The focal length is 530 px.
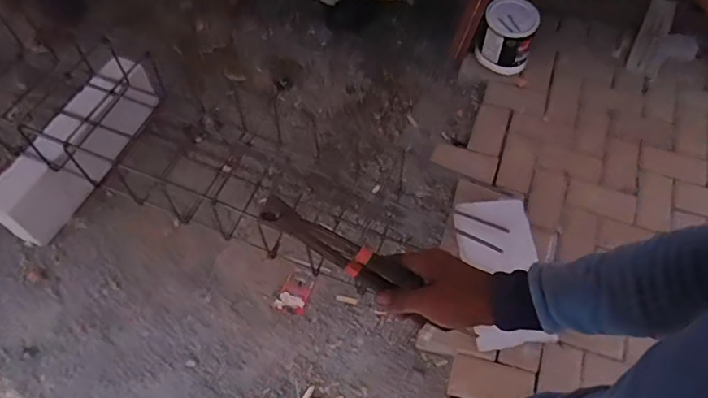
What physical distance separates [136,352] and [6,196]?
56.3 centimetres

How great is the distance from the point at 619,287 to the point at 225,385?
1173 mm

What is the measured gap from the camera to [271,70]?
2013 millimetres

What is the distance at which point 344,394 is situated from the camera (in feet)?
4.46

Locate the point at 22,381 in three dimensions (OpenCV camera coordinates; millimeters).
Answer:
(-846, 468, 1412)

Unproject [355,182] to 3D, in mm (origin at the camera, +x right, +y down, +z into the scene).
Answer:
(8, -50, 1588)

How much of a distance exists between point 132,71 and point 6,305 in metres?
0.76

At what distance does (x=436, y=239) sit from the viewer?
158.2 centimetres

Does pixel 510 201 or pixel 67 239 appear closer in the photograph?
pixel 510 201

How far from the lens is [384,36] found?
1.98 meters

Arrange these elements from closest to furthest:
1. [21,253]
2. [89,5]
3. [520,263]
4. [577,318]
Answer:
[577,318]
[520,263]
[21,253]
[89,5]

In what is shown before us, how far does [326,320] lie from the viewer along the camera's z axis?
1.45 metres

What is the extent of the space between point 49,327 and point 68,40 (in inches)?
33.26

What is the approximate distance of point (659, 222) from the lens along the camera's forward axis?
5.295 ft

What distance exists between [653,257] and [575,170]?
1290 millimetres

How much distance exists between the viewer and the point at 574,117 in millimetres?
1728

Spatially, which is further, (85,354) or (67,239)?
(67,239)

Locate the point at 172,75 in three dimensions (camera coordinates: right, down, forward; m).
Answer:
(-0.549, -0.379, 1.668)

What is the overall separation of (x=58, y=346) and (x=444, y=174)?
1162mm

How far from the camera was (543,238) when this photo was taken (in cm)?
149.8

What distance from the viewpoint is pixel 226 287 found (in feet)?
4.95

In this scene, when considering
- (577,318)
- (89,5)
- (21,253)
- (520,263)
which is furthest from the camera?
(89,5)

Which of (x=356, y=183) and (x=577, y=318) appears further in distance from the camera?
(x=356, y=183)
